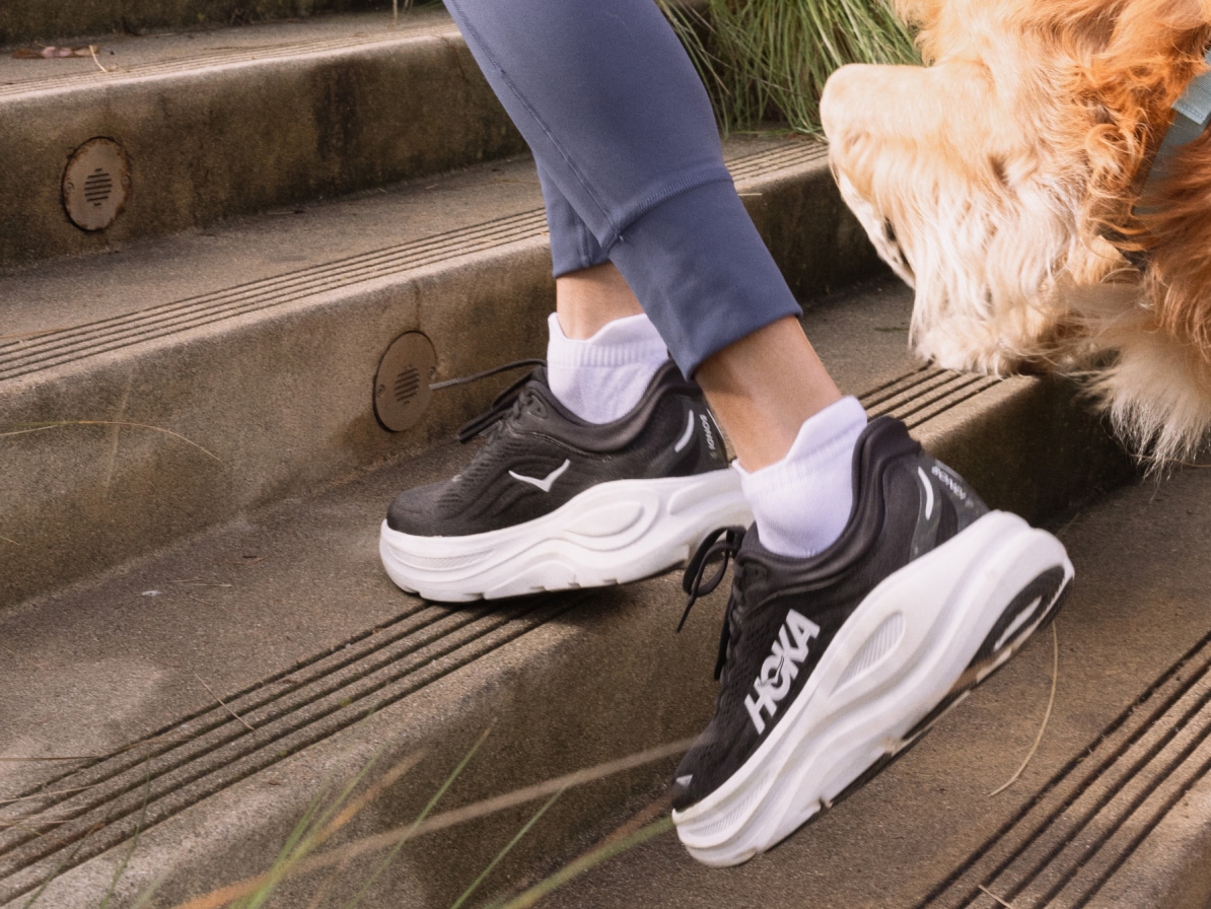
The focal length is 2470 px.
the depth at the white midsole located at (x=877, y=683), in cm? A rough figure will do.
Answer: 131 centimeters
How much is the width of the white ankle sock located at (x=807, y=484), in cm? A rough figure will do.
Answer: 7 centimeters
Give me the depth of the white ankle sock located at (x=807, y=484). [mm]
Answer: 1320 millimeters
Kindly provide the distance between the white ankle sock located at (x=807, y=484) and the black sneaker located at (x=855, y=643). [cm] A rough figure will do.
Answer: 9 centimeters
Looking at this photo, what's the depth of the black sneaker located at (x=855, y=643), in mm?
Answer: 1312 millimeters
